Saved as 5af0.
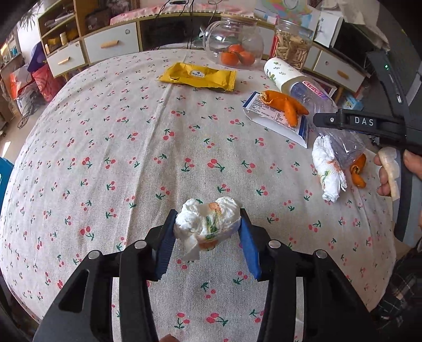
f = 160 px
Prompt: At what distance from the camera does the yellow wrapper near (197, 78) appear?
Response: 24.7 centimetres.

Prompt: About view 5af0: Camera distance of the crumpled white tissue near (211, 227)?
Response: 9.6 centimetres.

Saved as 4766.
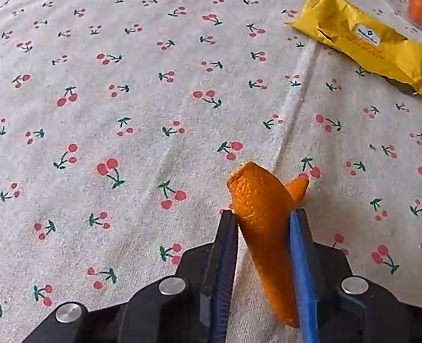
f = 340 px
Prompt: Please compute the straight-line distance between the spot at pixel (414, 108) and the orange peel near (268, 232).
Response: 18.5 centimetres.

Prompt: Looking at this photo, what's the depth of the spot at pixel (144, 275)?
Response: 15.3 centimetres.

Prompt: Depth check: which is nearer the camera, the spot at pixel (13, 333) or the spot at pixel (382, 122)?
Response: The spot at pixel (13, 333).

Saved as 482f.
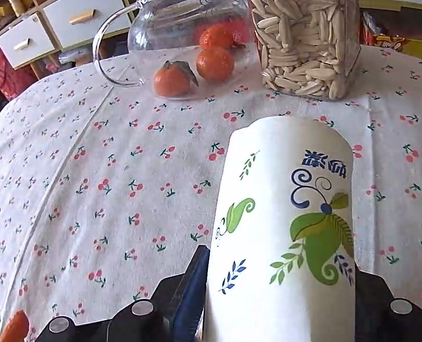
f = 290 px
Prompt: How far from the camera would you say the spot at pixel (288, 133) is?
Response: 10.4 centimetres.

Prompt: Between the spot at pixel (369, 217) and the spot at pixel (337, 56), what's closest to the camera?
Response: The spot at pixel (369, 217).

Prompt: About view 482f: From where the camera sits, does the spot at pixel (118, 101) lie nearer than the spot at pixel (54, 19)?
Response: Yes.

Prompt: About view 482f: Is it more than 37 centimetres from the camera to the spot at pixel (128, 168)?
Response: No.

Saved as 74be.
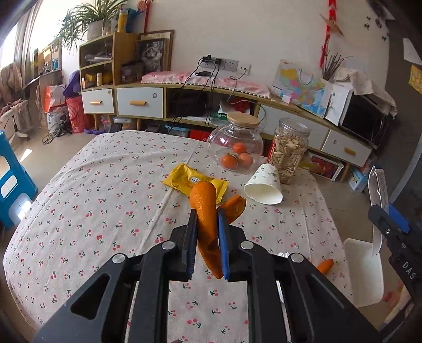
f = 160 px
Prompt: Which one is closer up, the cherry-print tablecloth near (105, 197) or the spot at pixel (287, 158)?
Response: The cherry-print tablecloth near (105, 197).

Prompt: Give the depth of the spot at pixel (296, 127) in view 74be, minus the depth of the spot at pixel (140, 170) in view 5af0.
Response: 17.3 centimetres.

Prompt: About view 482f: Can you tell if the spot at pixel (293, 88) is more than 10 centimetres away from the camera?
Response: Yes.

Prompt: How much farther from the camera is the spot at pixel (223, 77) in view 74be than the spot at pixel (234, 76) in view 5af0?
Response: 59.5 centimetres.

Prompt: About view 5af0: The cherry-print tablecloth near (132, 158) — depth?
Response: 16.5 centimetres.

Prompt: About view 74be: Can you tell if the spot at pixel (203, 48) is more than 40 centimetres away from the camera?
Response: Yes.

